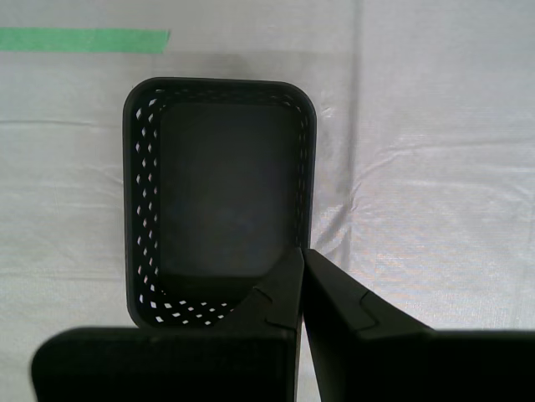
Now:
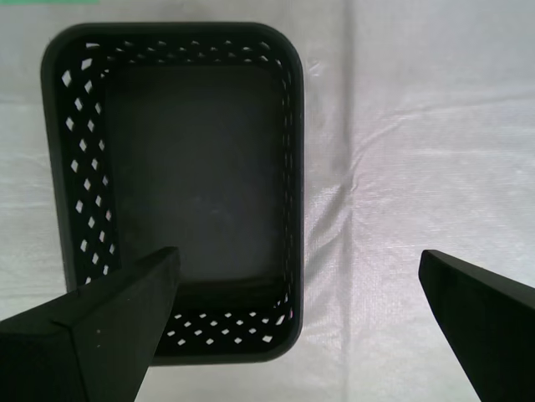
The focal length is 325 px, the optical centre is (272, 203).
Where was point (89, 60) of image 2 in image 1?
[155, 100]
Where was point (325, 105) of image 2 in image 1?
[333, 140]
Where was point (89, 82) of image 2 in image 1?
[151, 115]
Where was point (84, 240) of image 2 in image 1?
[139, 236]
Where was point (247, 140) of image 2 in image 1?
[269, 164]
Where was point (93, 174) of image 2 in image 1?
[148, 185]
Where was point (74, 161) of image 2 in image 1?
[138, 175]
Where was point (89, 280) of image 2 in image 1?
[140, 267]
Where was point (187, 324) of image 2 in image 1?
[212, 310]
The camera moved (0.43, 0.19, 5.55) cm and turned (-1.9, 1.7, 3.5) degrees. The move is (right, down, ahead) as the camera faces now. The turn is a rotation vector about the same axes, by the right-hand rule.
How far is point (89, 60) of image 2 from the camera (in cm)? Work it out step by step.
In image 1: (155, 100)
Lens distortion: small
Corrected for the turn = (155, 100) rotated by (1.9, -1.7, -3.5) degrees = (136, 95)
Disparity in x = 136 - 89 = 47 px
Pixels from centre = 136 - 272 = -136 px
Depth = (focal length * move right - pixels from centre * move ahead) / disparity = (325 * 0.43 - (-136) * 5.55) / 47 = (139.75 - (-754.8)) / 47 = 894.55 / 47 = 19.0 cm
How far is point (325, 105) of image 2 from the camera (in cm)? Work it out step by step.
In image 1: (333, 140)
Lens distortion: small
Corrected for the turn = (333, 140) rotated by (1.9, -1.7, -3.5) degrees = (319, 126)
Disparity in y = 126 - 105 = 21 px
Pixels from centre = 126 - 203 = -77 px
Depth = (focal length * move down - pixels from centre * move ahead) / disparity = (325 * 0.19 - (-77) * 5.55) / 21 = (61.75 - (-427.35)) / 21 = 489.1 / 21 = 23.3 cm
